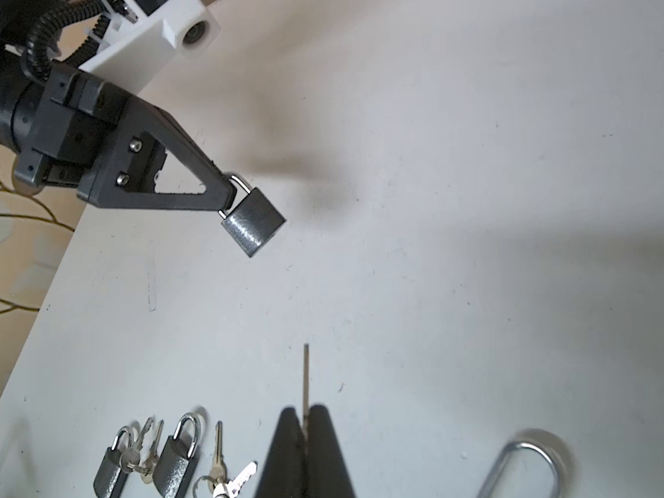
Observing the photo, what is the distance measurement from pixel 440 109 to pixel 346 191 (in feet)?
0.267

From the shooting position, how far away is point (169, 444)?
296 mm

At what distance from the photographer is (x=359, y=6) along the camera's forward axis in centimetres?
34.6

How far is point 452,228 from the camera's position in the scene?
22.6 cm

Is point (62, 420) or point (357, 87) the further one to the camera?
point (62, 420)

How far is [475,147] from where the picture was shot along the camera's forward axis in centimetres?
23.2

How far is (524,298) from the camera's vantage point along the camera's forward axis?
193 mm

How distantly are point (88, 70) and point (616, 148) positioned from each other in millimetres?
285

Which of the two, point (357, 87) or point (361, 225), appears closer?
point (361, 225)

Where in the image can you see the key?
[306, 379]

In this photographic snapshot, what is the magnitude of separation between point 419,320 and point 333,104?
188 mm

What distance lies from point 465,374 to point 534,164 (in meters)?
0.107

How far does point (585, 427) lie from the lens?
0.168 m

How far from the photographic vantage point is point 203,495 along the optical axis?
275 mm

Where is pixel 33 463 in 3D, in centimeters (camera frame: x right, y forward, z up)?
(-33.6, 44.1, -22.2)

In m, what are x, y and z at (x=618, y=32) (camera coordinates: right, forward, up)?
(0.149, 0.203, 0.107)

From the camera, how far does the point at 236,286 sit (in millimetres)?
322

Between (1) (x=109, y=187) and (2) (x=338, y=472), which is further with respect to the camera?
(1) (x=109, y=187)
